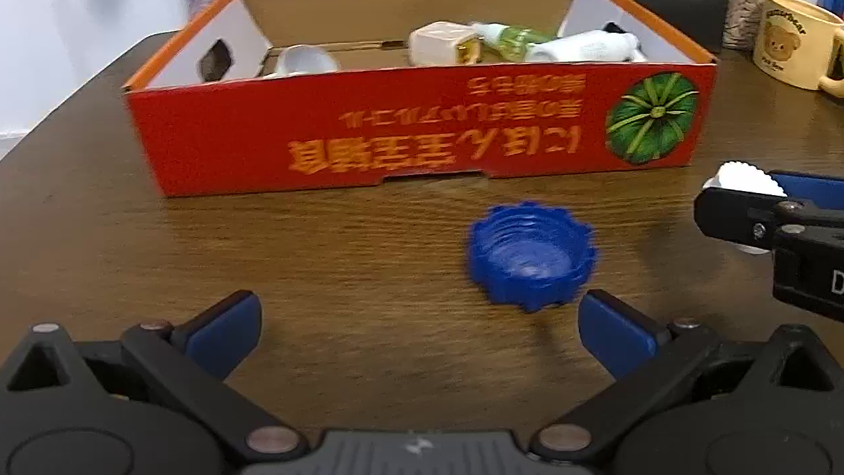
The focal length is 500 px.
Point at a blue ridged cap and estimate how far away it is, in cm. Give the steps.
Location: (533, 254)
Edges: (466, 243), (593, 269)
Size in the image = sqrt((593 - 466)^2 + (269 - 243)^2) = 130 px
Physical size: about 5.4 cm
Depth = focal length * physical size / size in the image = 500 * 5.4 / 130 = 20.8 cm
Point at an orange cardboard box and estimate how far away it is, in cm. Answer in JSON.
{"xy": [425, 140], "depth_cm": 25.5}
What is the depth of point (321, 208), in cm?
25.8
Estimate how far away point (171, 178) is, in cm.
25.8
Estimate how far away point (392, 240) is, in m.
0.237
